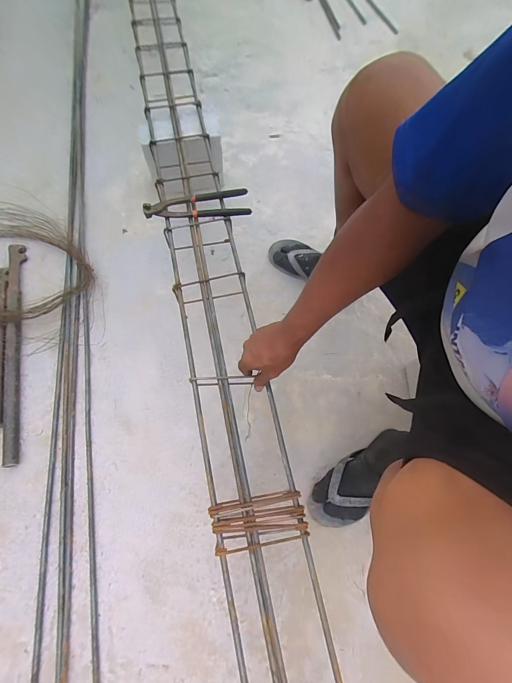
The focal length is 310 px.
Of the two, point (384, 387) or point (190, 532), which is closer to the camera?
point (190, 532)

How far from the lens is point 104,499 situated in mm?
621

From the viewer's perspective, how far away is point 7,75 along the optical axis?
897 mm

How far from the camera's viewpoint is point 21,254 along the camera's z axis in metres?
0.816

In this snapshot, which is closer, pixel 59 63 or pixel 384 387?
pixel 384 387

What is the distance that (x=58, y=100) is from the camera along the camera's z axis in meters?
0.991

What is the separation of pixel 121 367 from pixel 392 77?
69.9 cm

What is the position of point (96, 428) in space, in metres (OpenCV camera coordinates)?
(-0.343, 0.188, 0.665)

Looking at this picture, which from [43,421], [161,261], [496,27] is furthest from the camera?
[496,27]

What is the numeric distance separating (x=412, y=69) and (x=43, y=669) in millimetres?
1058

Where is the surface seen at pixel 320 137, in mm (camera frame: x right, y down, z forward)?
(223, -701, 1062)

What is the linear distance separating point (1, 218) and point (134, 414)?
0.701 metres

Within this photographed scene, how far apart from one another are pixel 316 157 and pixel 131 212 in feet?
2.027

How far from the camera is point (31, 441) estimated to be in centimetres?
65.4

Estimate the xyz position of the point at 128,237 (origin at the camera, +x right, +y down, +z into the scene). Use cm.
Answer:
(-35.5, -29.0, 85.6)

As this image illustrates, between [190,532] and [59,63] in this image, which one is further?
[59,63]

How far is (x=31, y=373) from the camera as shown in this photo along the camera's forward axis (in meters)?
0.705

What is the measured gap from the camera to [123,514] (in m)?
0.612

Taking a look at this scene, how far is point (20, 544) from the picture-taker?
1.937 feet

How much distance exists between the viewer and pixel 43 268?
811 millimetres

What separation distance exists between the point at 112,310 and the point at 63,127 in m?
0.727

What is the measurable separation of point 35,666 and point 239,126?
1.454m

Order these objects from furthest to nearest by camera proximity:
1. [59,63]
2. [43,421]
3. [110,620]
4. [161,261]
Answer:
[59,63], [161,261], [43,421], [110,620]
